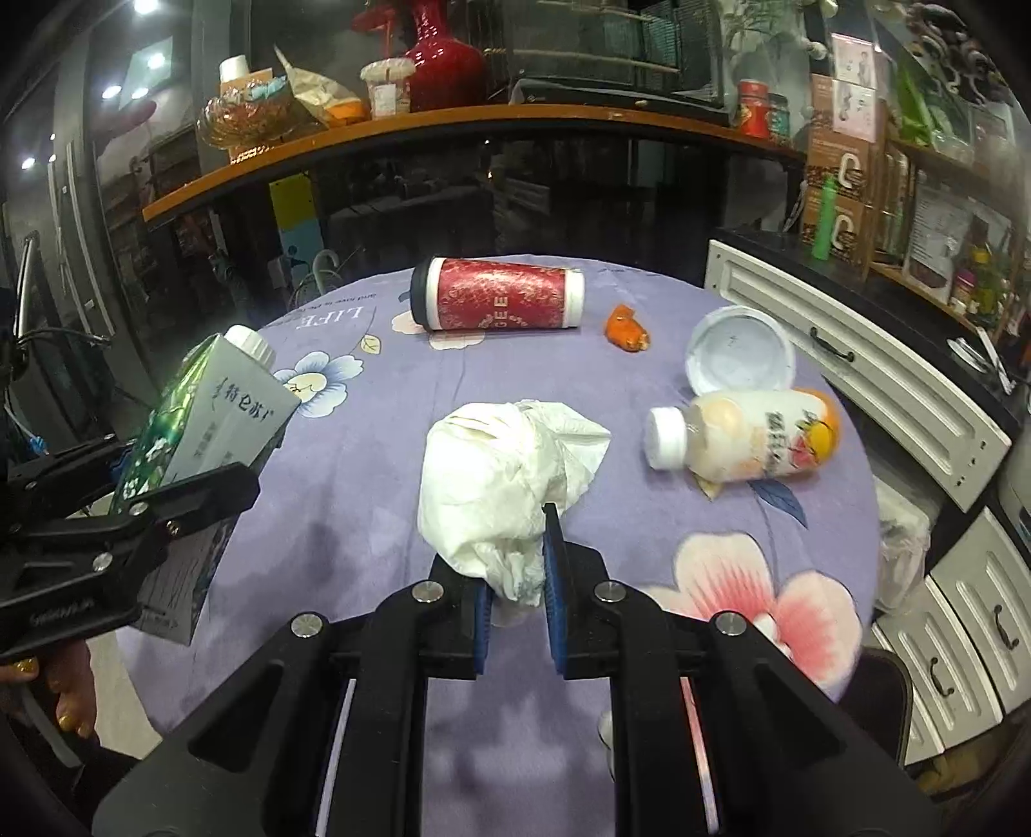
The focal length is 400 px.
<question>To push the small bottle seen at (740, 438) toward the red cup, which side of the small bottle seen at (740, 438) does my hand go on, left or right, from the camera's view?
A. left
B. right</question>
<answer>B</answer>
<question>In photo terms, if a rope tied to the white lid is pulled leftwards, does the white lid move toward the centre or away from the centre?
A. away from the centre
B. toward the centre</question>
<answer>B</answer>
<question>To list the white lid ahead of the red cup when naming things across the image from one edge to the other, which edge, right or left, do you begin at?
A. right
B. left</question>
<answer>A</answer>
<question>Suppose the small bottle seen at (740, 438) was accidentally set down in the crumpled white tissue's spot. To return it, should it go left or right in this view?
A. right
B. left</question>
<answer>A</answer>
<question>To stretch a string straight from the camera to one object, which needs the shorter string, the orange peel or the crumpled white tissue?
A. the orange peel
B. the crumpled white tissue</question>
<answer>B</answer>
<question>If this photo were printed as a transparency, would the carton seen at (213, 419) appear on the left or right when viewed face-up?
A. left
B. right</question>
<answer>A</answer>
